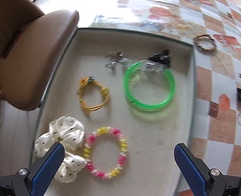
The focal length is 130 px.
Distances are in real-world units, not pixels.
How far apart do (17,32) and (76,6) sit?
0.948 metres

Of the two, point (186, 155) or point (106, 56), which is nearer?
point (186, 155)

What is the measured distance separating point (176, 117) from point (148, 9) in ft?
0.839

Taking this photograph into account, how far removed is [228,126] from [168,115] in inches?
4.90

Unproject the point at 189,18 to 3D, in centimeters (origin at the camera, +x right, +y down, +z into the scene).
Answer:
(17.0, -19.9, 25.1)

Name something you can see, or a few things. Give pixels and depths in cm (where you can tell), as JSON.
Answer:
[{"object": "tray", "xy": [192, 96], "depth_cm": 16.7}, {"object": "pink-and-yellow bead bracelet", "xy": [107, 152]}, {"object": "white scrunchie", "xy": [63, 141]}]

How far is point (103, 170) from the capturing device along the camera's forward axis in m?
0.169

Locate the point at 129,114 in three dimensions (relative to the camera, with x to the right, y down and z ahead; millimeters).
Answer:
(13, 24, 191)

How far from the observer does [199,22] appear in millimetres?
246

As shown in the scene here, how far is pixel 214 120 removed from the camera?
181 millimetres

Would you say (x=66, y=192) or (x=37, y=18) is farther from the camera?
(x=37, y=18)

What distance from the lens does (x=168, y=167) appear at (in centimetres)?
16.5

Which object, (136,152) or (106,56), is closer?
(136,152)

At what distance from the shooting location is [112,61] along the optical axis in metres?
0.220

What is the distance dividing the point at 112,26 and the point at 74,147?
0.243 meters

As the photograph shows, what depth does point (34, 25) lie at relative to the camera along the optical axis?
0.476 meters

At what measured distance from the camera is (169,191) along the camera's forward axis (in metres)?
0.147

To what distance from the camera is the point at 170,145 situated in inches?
6.87
